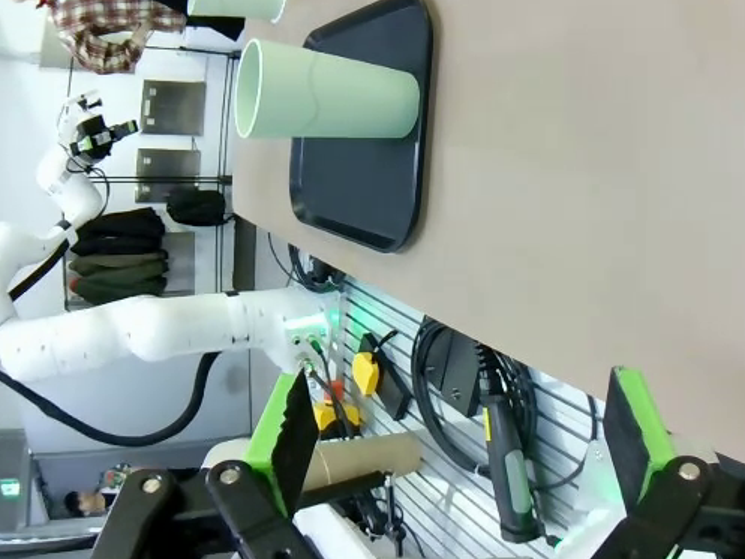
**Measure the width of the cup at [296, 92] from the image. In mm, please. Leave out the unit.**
73

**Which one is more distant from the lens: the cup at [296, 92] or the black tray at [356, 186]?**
black tray

